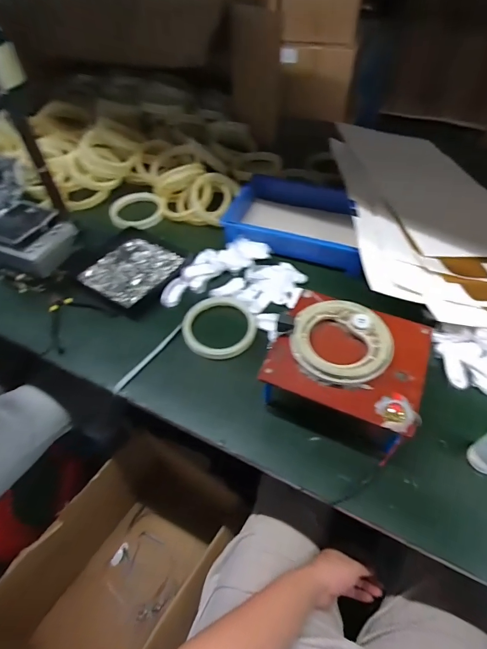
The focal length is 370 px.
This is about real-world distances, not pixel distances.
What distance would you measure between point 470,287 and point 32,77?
127.0cm

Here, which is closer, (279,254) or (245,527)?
(245,527)

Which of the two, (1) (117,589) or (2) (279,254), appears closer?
(2) (279,254)

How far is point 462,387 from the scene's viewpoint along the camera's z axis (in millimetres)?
553

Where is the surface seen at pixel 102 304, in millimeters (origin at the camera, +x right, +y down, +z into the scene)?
(-262, -38, 683)

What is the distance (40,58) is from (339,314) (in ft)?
3.86

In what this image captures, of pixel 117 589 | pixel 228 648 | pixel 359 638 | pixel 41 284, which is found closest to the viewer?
pixel 228 648

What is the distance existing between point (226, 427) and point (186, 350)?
0.15 meters

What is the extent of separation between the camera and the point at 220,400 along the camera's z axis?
0.57m

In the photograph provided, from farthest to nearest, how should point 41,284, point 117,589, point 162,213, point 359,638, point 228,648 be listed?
point 117,589, point 162,213, point 41,284, point 359,638, point 228,648

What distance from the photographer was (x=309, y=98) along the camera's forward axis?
1.75 m

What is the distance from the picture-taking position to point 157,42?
1.09 m

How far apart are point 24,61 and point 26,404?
0.96 m

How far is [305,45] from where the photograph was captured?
1.59m

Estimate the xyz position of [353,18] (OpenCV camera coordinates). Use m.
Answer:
(0.452, -1.254, 1.501)

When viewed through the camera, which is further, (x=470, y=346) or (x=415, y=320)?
(x=415, y=320)

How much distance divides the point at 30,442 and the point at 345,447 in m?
0.63

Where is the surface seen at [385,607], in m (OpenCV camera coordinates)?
(0.229, 0.457, 0.591)

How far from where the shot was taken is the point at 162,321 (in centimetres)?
68.9

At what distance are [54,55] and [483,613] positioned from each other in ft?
5.36

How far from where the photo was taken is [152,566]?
1032 mm

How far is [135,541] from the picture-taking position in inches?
42.27

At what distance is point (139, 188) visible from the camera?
95.4 centimetres
